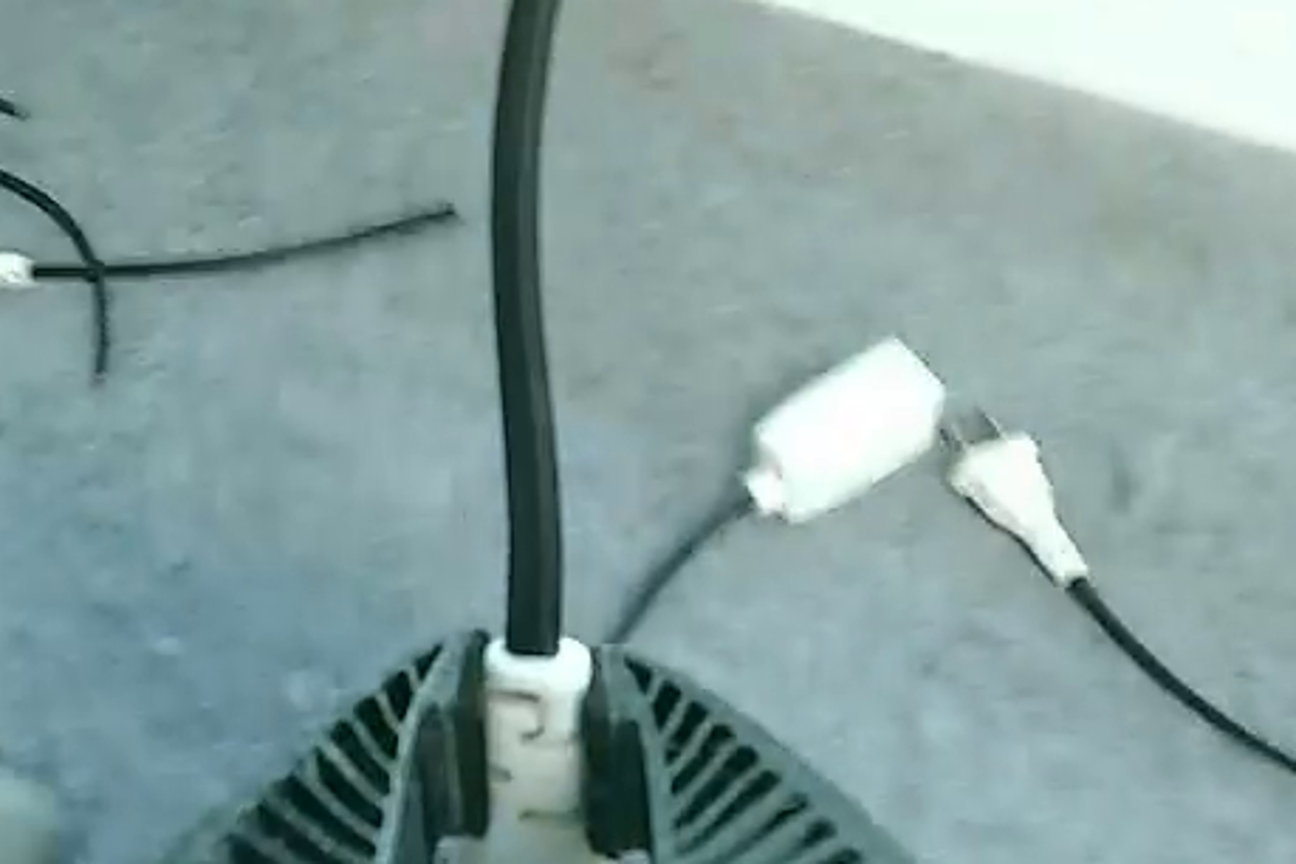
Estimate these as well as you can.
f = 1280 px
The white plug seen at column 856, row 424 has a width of 0.032 m.
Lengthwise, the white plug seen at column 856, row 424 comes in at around 0.062 m.
